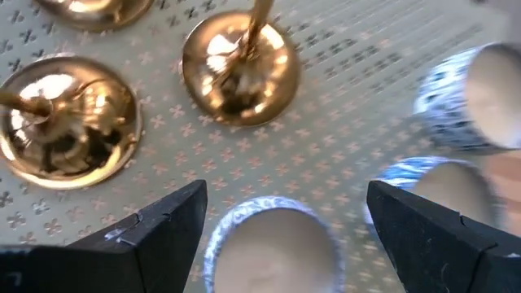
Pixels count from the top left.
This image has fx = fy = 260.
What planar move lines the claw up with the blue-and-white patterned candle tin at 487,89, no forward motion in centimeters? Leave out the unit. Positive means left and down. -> [-14.2, -3.3]
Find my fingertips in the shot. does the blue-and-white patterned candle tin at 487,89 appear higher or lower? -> higher
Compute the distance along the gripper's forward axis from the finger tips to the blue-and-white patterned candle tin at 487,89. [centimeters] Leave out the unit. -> 8.3
